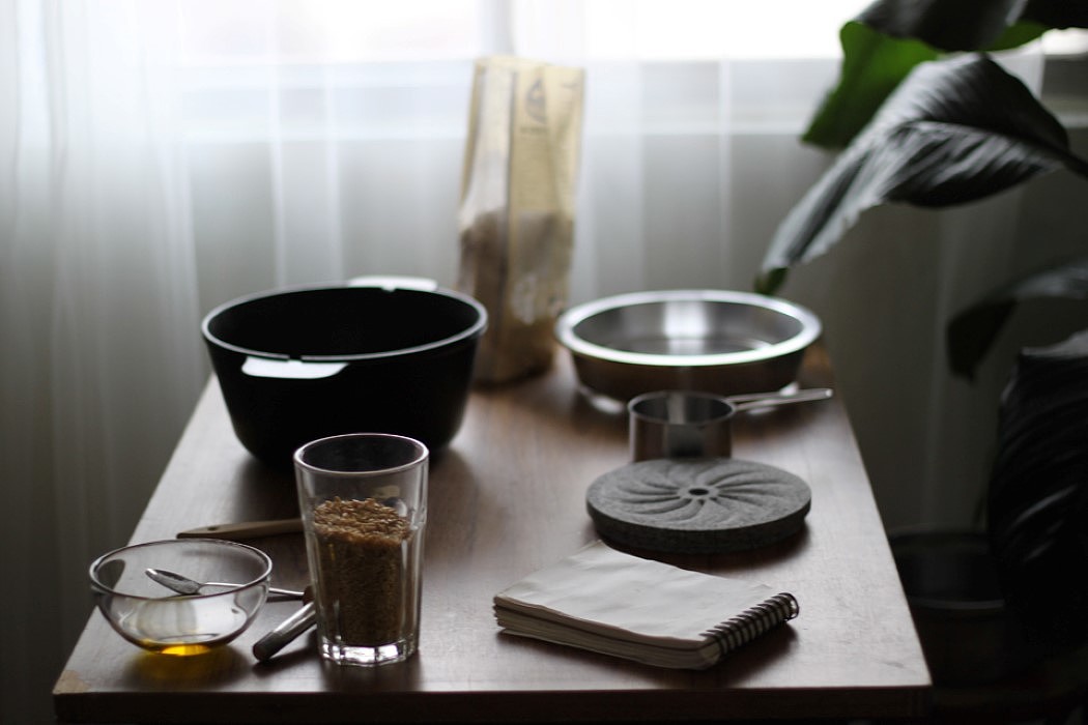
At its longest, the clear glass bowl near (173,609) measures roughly 0.1 metres.
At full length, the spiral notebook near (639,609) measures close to 0.2 metres.
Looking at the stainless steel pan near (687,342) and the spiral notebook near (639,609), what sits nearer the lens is the spiral notebook.
